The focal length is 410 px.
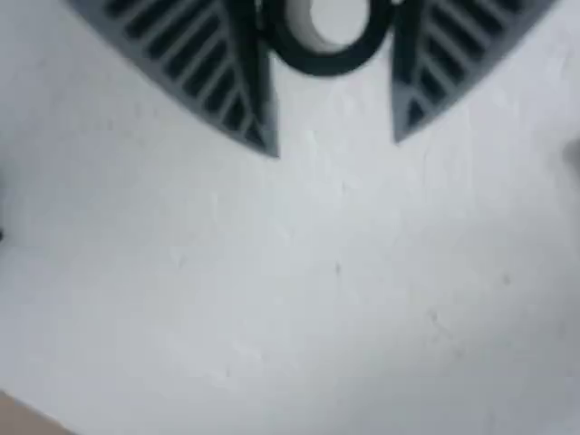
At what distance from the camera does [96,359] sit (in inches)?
8.61

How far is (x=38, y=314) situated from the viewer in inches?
9.05

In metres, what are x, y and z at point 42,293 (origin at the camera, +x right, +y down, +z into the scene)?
(-0.138, 0.047, 0.236)

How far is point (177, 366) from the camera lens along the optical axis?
217 millimetres

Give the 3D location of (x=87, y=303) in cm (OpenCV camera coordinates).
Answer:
(-11.1, 5.2, 23.3)

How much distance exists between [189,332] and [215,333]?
1.4 cm

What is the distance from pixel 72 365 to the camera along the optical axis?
21.7 cm

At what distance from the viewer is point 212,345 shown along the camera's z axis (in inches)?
8.77

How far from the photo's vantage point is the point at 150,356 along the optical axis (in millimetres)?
219

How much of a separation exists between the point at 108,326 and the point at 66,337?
0.02 meters

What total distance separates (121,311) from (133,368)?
32 mm

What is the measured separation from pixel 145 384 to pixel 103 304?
5.2 centimetres

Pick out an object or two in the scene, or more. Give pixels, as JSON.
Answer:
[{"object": "black sleeve", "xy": [323, 42]}]

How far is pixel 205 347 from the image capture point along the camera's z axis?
0.729 ft

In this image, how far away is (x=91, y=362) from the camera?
0.22m
